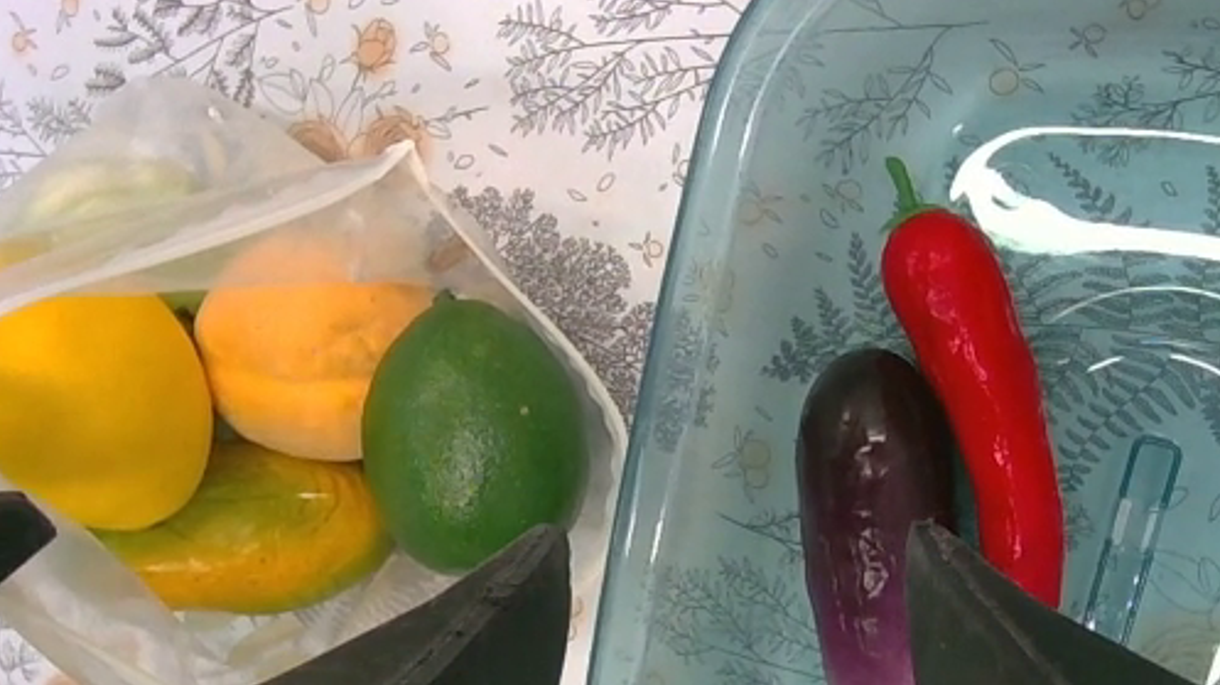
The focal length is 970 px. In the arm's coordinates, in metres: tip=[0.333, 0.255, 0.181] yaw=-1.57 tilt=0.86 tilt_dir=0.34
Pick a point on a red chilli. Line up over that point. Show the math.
Red chilli: at (948, 293)
Spot straight below the gripper: (911, 462)
Gap right in the image ~ 0.009 m
Gap up in the image ~ 0.047 m
Image right, in the arm's axes = (cos(yaw), sin(yaw)) = (cos(-1.57), sin(-1.57)) = (0.001, -1.000)
Image up, in the arm's axes = (-sin(yaw), cos(yaw)) = (1.000, 0.001)
Move = gap right * image right + gap up * image up = 0.009 * (0.001, -1.000) + 0.047 * (1.000, 0.001) = (0.047, -0.009) m
Target = tip + move = (0.333, 0.255) + (0.047, -0.009) = (0.380, 0.246) m
Distance to move = sqrt(0.047**2 + (-0.009)**2) = 0.048 m
Already lined up (within 0.02 m)? 0.048 >= 0.02, so no
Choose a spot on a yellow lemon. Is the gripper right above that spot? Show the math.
Yellow lemon: at (87, 403)
Spot straight below the gripper: (911, 462)
Gap right in the image ~ -0.221 m
Gap up in the image ~ 0.016 m
Image right, in the arm's axes = (cos(yaw), sin(yaw)) = (cos(-1.57), sin(-1.57)) = (0.001, -1.000)
Image up, in the arm's axes = (-sin(yaw), cos(yaw)) = (1.000, 0.001)
Move = gap right * image right + gap up * image up = -0.221 * (0.001, -1.000) + 0.016 * (1.000, 0.001) = (0.016, 0.221) m
Target = tip + move = (0.333, 0.255) + (0.016, 0.221) = (0.349, 0.476) m
Distance to move = sqrt(0.016**2 + 0.221**2) = 0.222 m
Lined up (within 0.02 m)? 0.222 >= 0.02, so no
